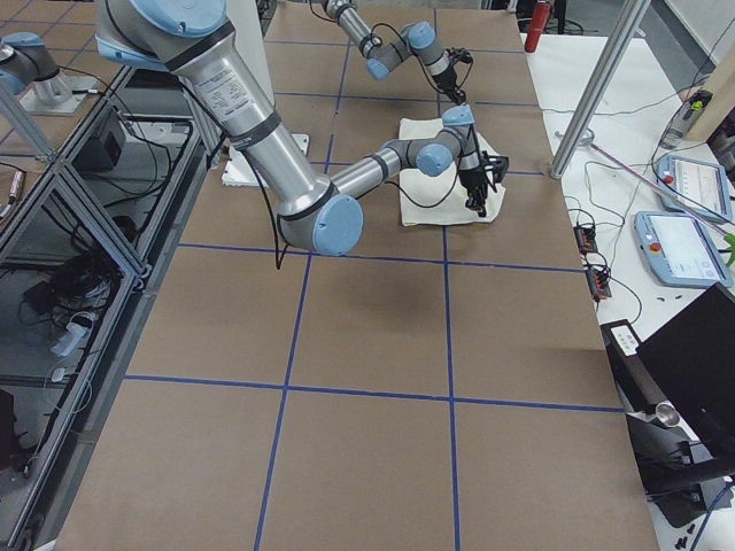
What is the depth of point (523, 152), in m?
1.526
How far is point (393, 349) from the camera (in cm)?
108.5
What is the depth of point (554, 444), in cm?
95.3
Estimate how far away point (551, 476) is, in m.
0.914
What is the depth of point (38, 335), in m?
1.915
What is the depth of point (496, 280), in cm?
120.7
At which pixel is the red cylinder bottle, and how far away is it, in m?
(540, 18), 1.983 m
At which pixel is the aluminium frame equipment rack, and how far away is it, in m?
(91, 231), 1.817 m
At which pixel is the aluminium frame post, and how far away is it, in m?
(628, 21), 1.016 m
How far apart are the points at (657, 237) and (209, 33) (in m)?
1.445
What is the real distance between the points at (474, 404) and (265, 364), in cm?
51.8
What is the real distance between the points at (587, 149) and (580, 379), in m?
1.058
